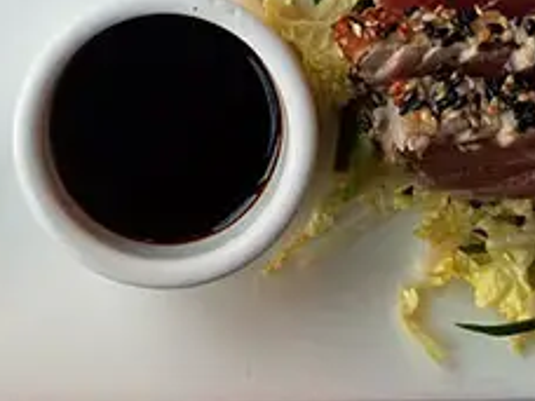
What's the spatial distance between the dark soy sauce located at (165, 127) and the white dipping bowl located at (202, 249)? 30mm.
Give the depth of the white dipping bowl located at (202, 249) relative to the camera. 572mm.
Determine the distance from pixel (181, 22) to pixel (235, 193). 41mm.
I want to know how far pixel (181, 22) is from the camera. 582mm.
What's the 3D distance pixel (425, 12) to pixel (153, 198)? 74mm.
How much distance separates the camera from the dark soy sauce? 585mm.
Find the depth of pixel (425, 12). 580mm.
